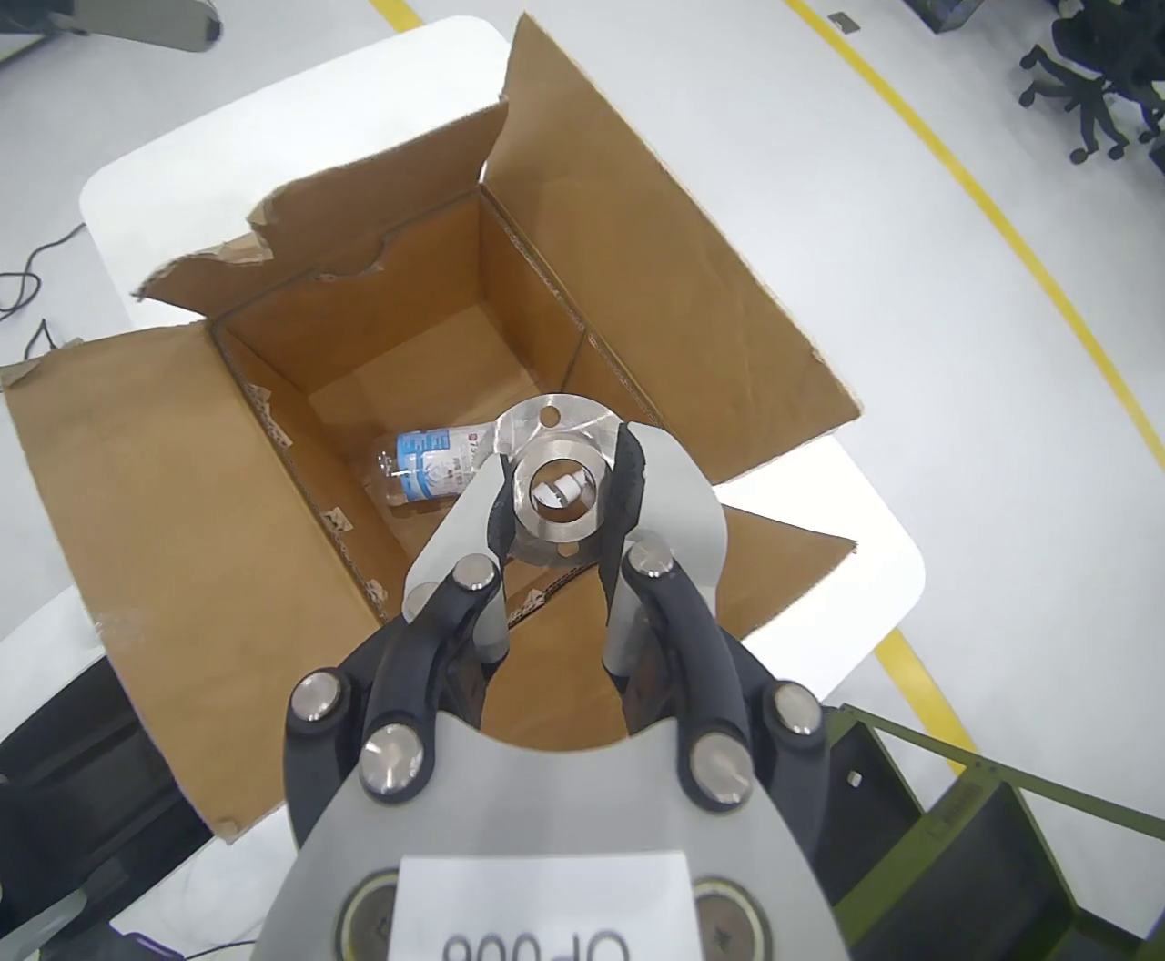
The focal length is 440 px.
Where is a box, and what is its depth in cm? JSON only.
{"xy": [637, 271], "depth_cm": 27.4}
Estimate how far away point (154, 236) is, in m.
0.47
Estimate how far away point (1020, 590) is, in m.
1.18
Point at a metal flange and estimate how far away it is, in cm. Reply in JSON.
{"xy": [521, 429], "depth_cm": 13.1}
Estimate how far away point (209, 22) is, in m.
1.19
